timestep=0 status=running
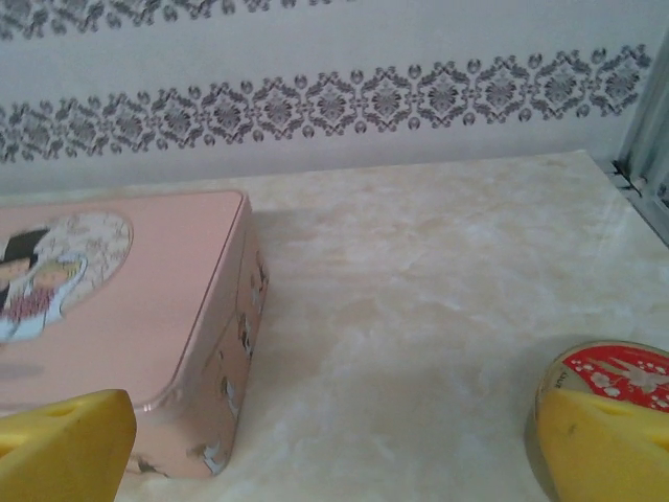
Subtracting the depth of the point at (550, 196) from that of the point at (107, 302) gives -17.3cm.
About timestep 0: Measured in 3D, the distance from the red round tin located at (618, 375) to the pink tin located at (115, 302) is 27.9cm.
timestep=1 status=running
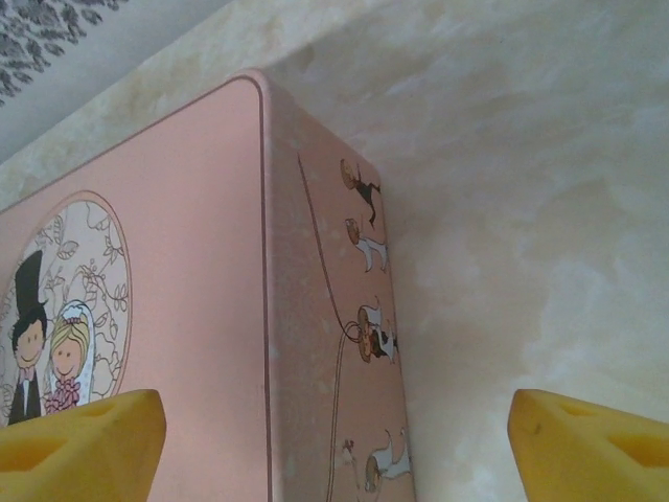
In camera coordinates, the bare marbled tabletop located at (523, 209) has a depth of 16.4cm.
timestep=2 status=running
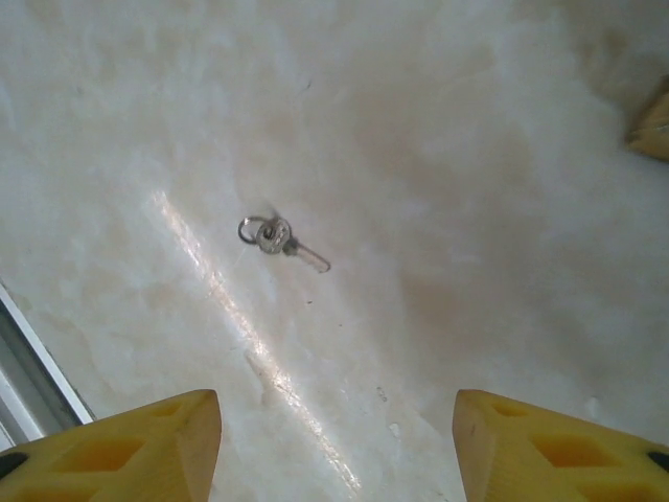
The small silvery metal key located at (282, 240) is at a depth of 17.7cm.
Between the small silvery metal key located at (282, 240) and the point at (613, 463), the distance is 13.8cm.
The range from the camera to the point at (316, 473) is 18.3cm.
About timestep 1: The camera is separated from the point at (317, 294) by 13.2cm.
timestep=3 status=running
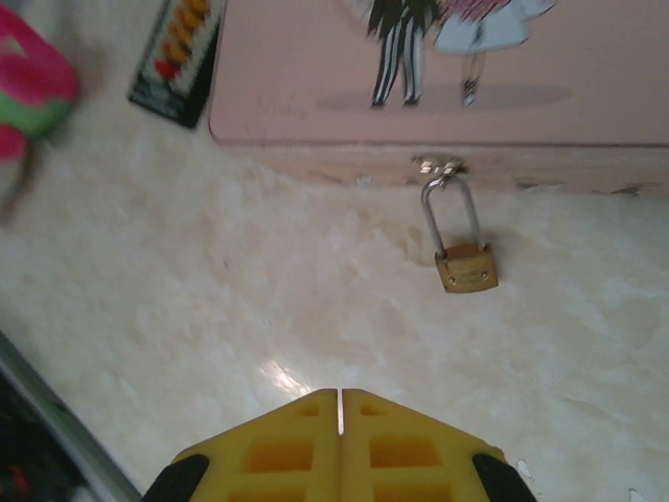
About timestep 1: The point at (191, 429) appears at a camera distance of 12.0cm.
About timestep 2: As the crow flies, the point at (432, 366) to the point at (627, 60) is 14.1cm.
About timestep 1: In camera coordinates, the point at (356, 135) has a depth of 21.5cm.
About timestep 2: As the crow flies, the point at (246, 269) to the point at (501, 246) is 10.8cm.
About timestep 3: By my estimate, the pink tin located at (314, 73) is 19.2cm from the camera.
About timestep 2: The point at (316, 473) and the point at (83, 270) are 14.4cm apart.
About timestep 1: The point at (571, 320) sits 14.8cm from the camera.
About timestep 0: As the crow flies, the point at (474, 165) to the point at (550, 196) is 9.1cm.
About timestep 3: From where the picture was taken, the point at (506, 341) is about 22.9cm away.
